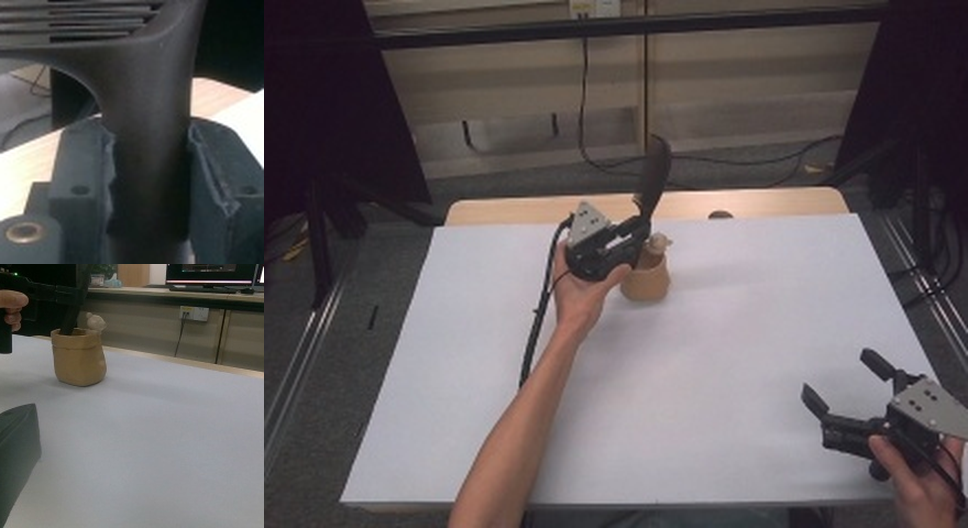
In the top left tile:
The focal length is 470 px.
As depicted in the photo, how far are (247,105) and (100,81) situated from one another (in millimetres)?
389

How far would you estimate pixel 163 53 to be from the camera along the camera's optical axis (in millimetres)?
83

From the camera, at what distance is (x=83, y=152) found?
0.268ft

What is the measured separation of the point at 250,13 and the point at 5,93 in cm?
137.4

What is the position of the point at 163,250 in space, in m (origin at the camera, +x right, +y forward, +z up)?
(0.006, 0.091, -0.023)

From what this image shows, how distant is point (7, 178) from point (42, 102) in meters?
1.69

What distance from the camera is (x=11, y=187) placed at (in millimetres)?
347

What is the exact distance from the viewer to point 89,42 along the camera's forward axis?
84mm

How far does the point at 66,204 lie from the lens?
70mm

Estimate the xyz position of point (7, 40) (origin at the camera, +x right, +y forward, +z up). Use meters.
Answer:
(-0.023, 0.084, 0.017)

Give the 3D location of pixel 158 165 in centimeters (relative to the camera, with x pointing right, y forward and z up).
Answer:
(0.5, 8.8, -0.6)

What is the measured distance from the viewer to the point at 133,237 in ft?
0.30

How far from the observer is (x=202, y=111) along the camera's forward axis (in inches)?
19.05

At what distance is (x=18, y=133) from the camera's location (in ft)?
5.90

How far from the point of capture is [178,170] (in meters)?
0.09

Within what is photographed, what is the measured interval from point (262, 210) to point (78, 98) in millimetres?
1314
